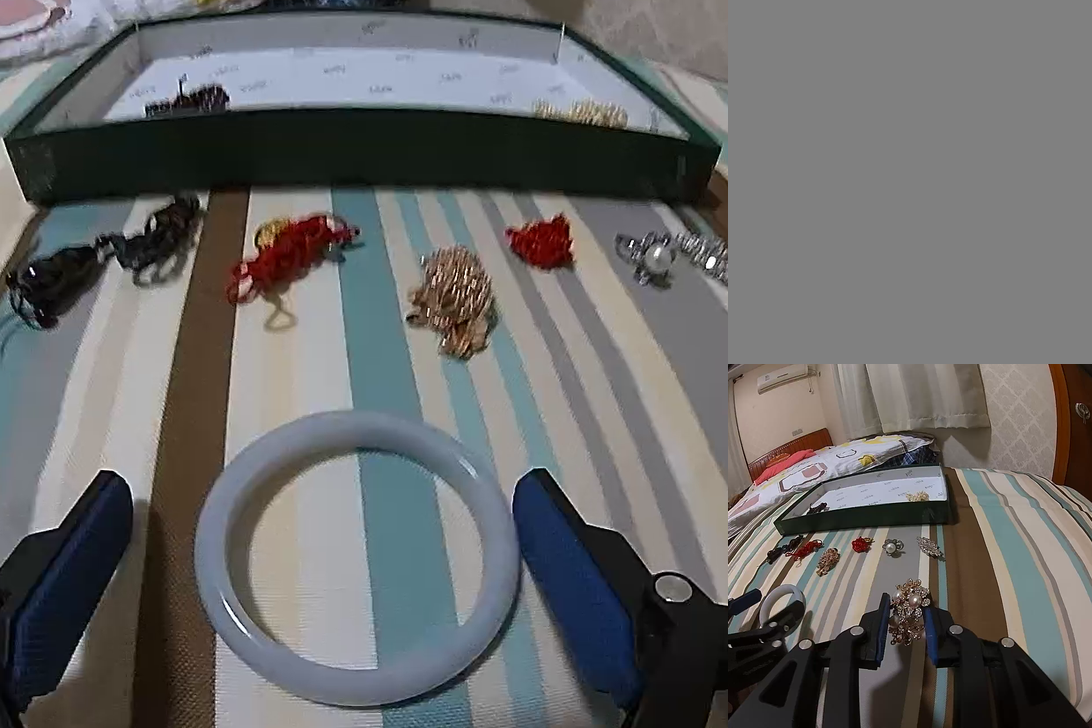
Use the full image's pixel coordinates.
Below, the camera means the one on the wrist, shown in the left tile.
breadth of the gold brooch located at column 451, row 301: 3 cm.
